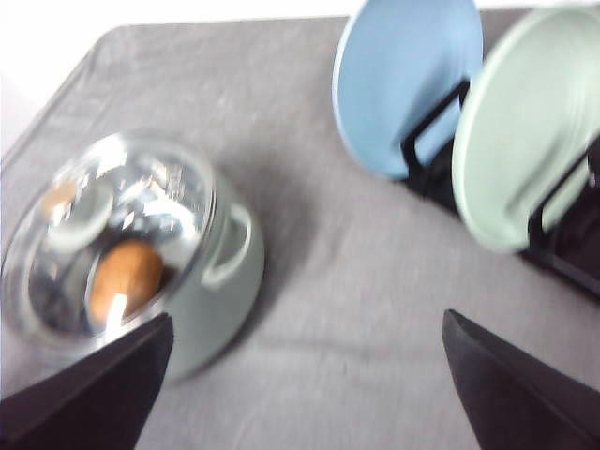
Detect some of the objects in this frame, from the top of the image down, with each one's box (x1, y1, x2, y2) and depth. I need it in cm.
1. blue plate: [332, 0, 483, 178]; 44.1 cm
2. light green plate: [453, 8, 600, 251]; 37.6 cm
3. black dish rack: [398, 80, 600, 298]; 40.1 cm
4. orange ball: [88, 239, 163, 325]; 43.9 cm

